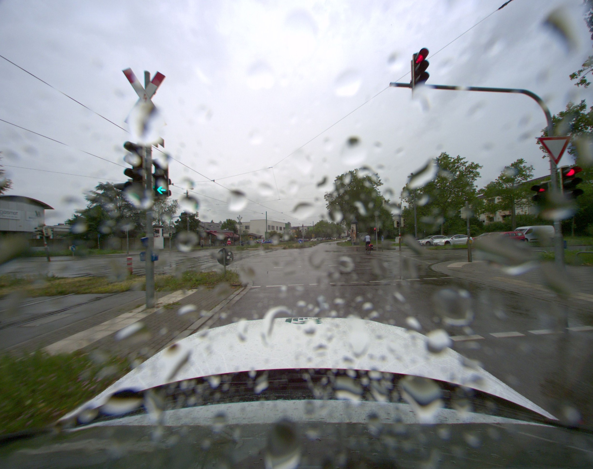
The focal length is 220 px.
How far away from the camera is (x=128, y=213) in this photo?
66.9m

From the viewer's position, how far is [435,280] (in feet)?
24.3

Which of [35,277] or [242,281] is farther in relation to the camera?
[35,277]

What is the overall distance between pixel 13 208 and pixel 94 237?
12165 mm

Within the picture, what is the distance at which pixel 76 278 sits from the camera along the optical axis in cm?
945

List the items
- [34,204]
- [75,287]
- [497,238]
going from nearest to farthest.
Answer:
1. [75,287]
2. [497,238]
3. [34,204]

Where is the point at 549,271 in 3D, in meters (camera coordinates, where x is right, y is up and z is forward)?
(9.00, -1.35, 8.03)

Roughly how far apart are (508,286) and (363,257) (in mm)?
9575

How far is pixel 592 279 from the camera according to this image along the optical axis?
21.6 ft

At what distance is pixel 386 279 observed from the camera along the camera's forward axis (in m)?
7.85

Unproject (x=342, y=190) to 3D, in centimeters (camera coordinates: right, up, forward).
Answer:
(929, 926, 4886)

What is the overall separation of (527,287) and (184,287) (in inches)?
391

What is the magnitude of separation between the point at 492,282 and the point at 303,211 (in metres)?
26.1

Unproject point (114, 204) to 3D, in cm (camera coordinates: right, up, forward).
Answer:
(-5053, 776, 6030)

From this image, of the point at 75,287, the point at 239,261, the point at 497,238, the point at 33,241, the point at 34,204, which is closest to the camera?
the point at 75,287

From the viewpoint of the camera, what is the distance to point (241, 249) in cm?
3088

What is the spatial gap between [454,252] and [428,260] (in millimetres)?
6947

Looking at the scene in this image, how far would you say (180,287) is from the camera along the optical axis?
6.77 meters

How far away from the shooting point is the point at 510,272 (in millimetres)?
8316

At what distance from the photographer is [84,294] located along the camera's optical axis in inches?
257

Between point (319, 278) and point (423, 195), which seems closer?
point (319, 278)

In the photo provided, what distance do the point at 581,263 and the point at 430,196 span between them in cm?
3269

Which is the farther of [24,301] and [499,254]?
[499,254]
